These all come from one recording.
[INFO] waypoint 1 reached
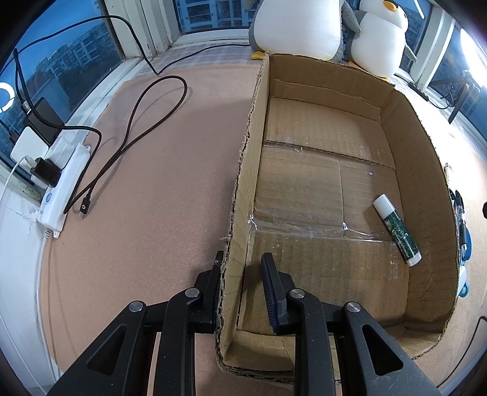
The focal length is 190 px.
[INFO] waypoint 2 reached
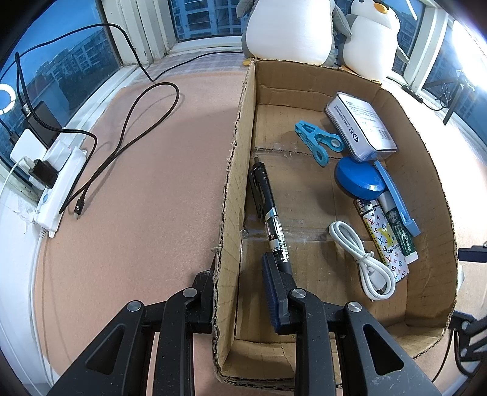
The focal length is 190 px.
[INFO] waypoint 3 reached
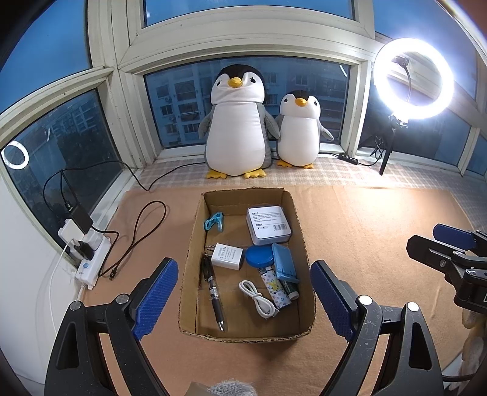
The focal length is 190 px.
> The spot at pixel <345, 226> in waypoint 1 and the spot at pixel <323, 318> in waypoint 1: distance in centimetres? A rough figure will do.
10
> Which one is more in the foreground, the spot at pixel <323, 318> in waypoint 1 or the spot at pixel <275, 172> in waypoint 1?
spot at pixel <323, 318> in waypoint 1
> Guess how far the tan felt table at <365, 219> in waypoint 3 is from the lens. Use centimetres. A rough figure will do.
37
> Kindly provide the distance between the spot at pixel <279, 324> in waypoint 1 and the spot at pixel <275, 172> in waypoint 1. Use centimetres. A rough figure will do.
12
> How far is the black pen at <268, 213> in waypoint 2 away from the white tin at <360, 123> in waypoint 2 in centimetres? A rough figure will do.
12
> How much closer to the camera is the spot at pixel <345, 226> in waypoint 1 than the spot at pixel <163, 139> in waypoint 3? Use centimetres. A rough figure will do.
46
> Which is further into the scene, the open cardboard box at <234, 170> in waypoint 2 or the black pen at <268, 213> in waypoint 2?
black pen
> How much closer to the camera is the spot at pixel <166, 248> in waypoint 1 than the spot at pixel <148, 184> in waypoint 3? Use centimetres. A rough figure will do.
37
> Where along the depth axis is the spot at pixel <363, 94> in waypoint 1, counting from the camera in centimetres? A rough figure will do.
16
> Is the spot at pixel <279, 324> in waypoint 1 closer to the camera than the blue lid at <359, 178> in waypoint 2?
Yes.
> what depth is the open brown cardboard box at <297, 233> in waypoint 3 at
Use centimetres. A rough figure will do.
29
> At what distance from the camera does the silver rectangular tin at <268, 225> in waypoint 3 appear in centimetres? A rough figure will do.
32
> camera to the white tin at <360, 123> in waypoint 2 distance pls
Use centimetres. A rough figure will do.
13
